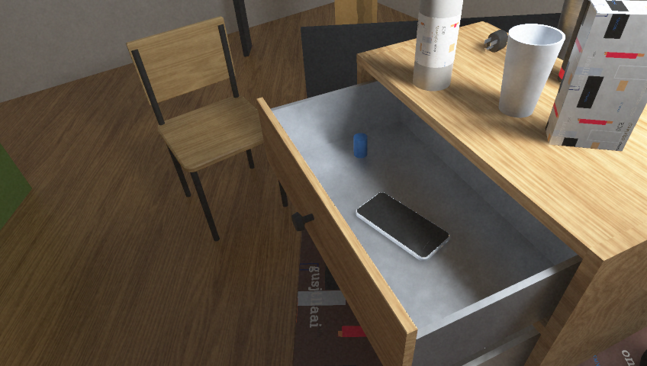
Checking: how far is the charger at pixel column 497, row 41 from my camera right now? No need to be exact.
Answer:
74 cm
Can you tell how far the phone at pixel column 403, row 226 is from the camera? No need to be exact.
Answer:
66 cm
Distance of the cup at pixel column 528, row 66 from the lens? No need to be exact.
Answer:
55 cm
